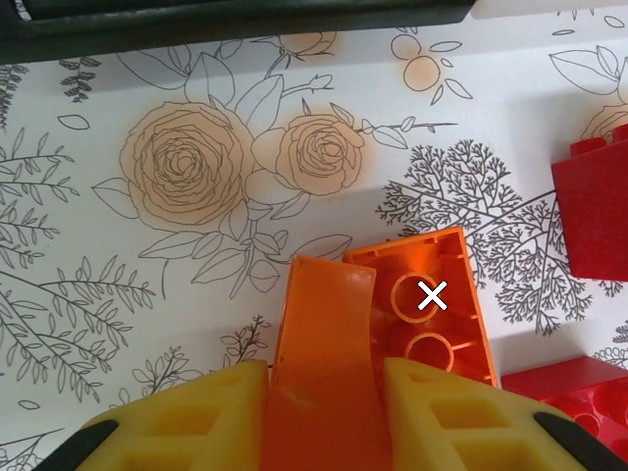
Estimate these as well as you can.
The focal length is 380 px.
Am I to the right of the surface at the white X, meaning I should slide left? No.
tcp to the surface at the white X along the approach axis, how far 0.014 meters.
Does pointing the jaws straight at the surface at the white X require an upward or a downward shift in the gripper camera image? Up.
